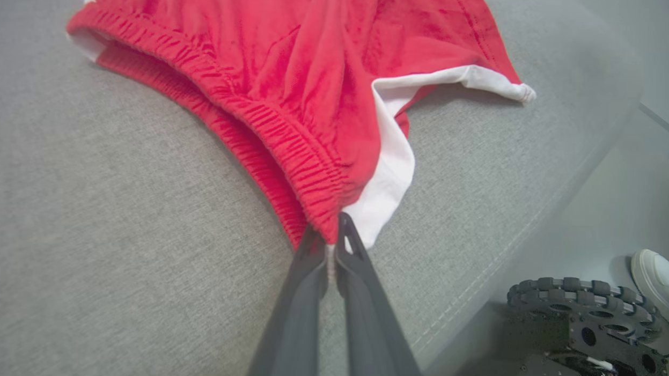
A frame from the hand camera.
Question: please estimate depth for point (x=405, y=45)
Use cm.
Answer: 18.2

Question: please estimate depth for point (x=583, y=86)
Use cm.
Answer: 26.2

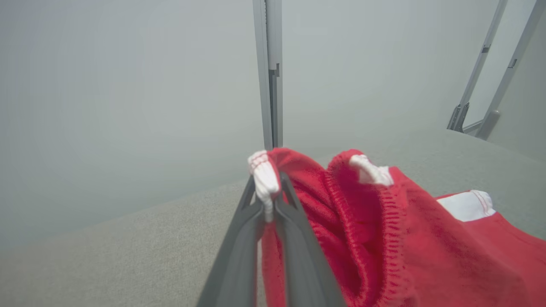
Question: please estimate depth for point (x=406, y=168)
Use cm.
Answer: 36.7

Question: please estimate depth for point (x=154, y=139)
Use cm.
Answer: 50.3

